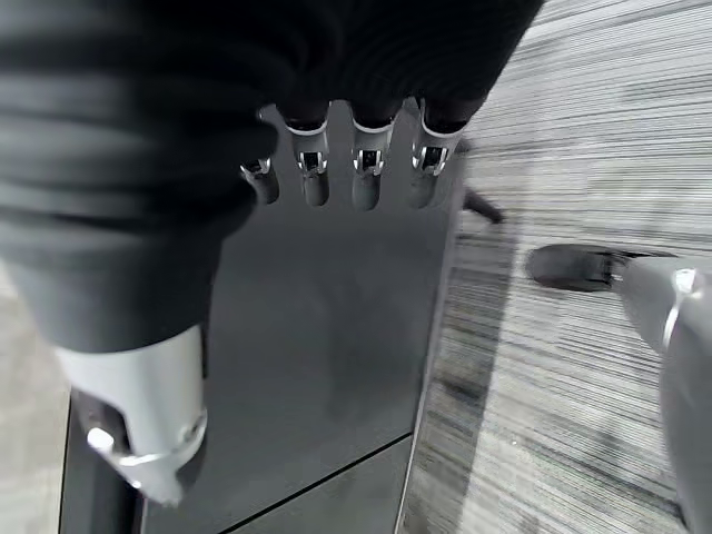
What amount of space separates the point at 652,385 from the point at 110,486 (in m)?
0.63

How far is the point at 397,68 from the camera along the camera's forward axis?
0.07 metres

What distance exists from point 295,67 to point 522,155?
67.4 cm

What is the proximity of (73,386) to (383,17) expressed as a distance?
8.8 cm

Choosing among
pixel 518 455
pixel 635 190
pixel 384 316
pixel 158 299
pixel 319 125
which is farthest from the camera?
pixel 518 455

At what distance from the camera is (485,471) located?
0.63 meters

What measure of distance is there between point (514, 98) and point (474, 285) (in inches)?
13.50

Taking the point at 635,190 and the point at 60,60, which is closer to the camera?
the point at 60,60

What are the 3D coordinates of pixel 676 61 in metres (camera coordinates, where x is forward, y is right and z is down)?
(0.488, 0.484, -0.315)

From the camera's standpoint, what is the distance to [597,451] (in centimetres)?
52.3

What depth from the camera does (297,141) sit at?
13.7 cm

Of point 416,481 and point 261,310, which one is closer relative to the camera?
point 261,310

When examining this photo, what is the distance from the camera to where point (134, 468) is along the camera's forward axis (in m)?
0.07

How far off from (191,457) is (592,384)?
0.63 metres

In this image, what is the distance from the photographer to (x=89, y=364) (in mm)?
62

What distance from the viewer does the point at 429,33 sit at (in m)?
0.07

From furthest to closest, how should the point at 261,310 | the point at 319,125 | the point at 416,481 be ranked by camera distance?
the point at 416,481
the point at 261,310
the point at 319,125

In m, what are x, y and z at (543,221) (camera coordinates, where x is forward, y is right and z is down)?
(0.592, 0.347, -0.103)

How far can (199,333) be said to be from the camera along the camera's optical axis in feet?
0.24

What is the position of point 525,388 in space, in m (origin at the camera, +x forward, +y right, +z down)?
(0.594, 0.318, 0.177)

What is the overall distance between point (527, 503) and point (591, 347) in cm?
27.9

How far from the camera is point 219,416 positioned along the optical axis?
0.746 feet

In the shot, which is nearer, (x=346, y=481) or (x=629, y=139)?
(x=346, y=481)
